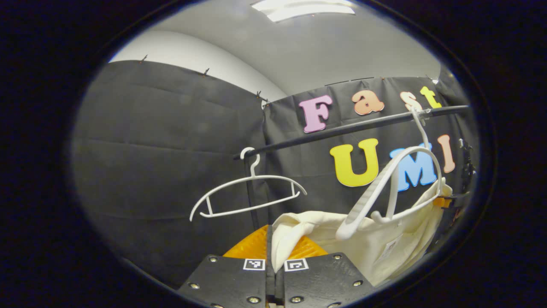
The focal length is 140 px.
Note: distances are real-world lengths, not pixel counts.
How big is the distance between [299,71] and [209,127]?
2.392 m

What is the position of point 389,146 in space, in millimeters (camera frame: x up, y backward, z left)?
(73, -658, -761)

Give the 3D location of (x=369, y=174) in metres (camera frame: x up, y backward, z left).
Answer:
(-0.135, -0.699, -0.603)

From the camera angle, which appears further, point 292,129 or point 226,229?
point 292,129

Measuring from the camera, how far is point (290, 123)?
1.200 metres

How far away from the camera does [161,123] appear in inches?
21.74

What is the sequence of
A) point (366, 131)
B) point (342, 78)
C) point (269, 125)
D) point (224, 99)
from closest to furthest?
point (366, 131), point (224, 99), point (269, 125), point (342, 78)

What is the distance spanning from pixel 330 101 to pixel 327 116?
0.160 m

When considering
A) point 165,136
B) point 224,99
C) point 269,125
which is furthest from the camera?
point 269,125

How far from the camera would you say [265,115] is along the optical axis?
1.368 meters

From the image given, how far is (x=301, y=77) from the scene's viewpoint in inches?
93.38

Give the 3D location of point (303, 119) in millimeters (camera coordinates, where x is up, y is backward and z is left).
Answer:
(366, -1141, -261)

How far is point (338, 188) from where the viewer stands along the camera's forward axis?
79.5cm

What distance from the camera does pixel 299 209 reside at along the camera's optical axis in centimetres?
86.7

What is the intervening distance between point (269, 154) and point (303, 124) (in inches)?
16.45

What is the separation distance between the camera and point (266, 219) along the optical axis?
892 mm

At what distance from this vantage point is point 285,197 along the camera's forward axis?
921mm

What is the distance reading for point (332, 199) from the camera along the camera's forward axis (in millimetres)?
787

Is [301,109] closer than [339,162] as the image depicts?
No

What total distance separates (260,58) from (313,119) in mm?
2073

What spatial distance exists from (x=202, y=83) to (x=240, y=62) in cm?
175.3

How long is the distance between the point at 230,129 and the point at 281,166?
1.697ft
